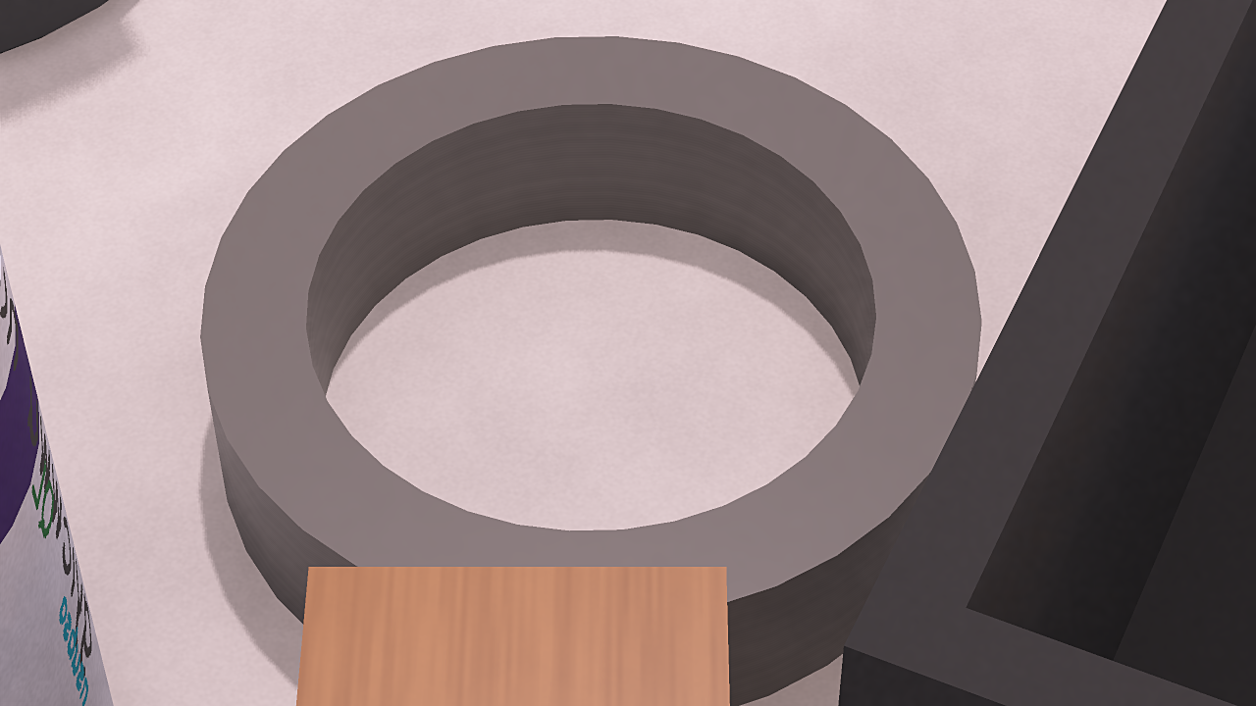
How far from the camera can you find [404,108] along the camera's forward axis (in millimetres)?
412

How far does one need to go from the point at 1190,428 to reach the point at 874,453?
4.1 cm

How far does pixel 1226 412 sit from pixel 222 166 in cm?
15.3

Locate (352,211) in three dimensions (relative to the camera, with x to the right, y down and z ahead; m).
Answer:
(-0.038, -0.020, 0.401)

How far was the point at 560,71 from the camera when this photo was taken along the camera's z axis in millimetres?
417

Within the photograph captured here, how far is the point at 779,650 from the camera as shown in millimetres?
369

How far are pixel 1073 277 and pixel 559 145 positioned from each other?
0.546 ft

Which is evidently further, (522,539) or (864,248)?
(864,248)

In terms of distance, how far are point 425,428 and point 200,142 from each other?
2.64 inches

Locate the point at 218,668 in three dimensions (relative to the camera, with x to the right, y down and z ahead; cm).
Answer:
(-5.3, 4.1, 37.9)

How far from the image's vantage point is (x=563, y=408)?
16.04 inches

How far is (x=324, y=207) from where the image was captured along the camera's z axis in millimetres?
400

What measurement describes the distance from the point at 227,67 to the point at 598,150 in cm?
6.8

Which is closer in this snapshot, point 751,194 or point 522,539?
point 522,539

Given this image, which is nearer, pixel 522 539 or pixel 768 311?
pixel 522 539

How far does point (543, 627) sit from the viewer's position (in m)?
0.315

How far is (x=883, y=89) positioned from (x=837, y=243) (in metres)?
0.052

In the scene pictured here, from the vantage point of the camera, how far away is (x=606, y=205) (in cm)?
42.9

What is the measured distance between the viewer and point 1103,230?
26.5cm

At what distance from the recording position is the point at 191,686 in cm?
37.7

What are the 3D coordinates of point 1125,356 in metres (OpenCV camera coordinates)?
(0.048, 0.000, 0.283)

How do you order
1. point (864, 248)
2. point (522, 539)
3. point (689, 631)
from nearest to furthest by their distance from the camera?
point (689, 631)
point (522, 539)
point (864, 248)

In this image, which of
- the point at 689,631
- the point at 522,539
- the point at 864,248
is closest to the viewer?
the point at 689,631
